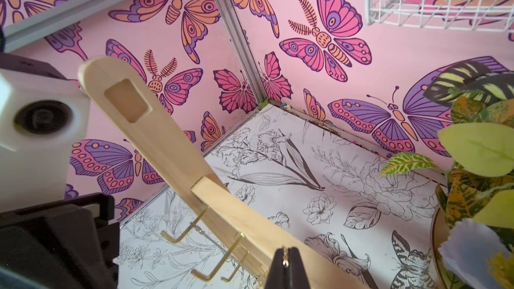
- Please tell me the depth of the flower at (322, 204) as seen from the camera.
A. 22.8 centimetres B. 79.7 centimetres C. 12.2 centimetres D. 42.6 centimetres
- D
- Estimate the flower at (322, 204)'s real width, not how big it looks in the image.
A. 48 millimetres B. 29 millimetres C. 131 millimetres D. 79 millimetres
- A
